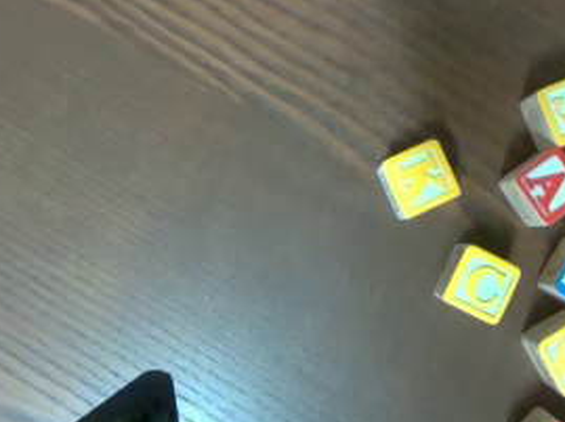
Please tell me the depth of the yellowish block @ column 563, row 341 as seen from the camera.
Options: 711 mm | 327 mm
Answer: 327 mm
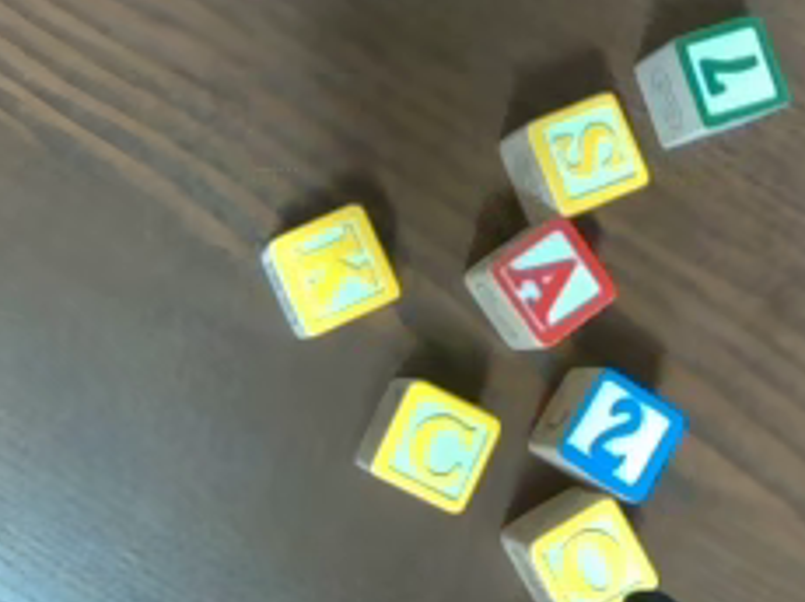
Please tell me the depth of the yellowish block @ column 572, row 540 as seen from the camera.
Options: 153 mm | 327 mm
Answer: 327 mm
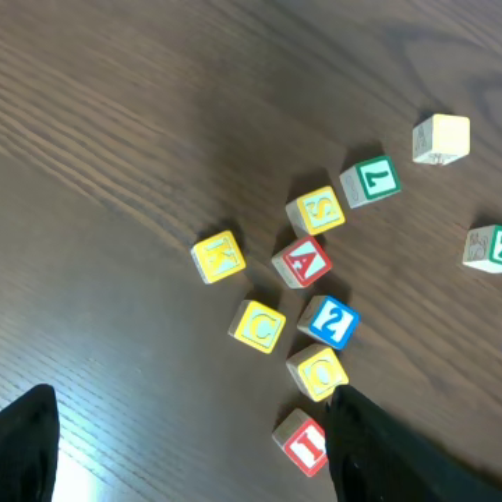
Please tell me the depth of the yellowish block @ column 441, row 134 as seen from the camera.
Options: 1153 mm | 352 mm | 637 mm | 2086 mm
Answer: 352 mm
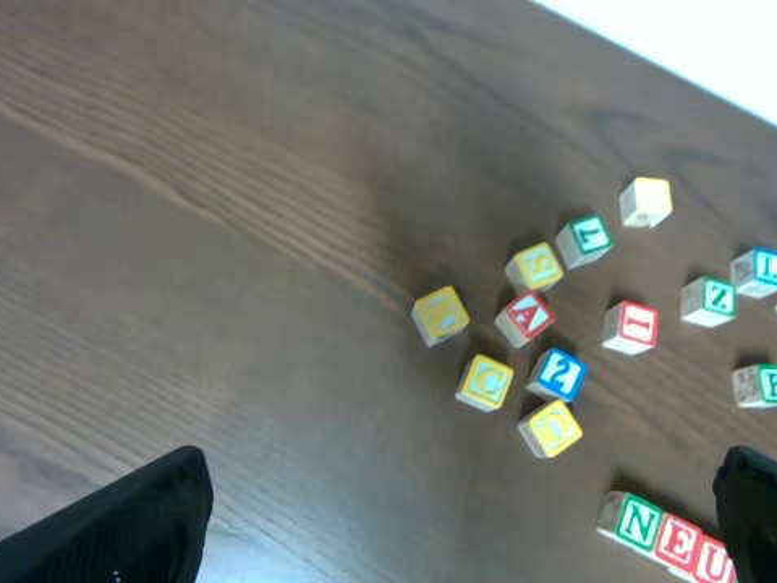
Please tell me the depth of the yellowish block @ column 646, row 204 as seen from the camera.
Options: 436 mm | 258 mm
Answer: 436 mm
